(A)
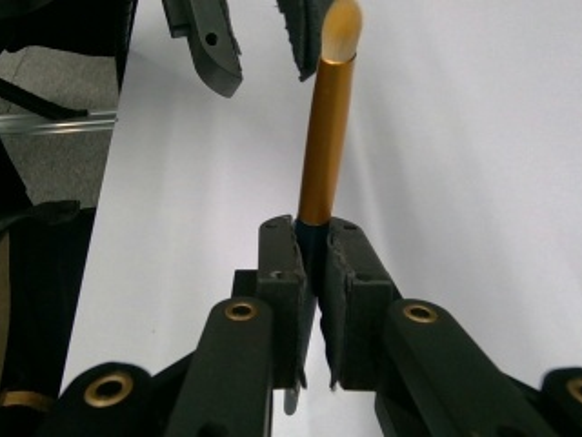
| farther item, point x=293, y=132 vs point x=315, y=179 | point x=293, y=132 |
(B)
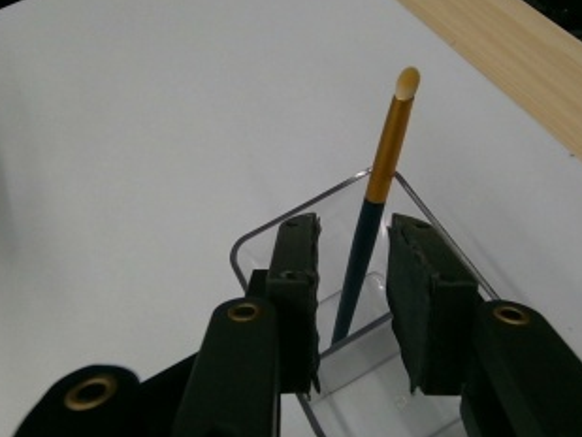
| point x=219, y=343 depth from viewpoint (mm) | 64 |
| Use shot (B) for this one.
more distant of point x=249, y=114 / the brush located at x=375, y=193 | point x=249, y=114 |
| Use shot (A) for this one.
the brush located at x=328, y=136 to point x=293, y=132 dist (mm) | 211 |
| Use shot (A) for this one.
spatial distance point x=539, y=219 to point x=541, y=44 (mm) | 176 |
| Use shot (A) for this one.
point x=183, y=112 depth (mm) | 300 |
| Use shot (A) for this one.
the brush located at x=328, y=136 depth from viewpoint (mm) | 79 |
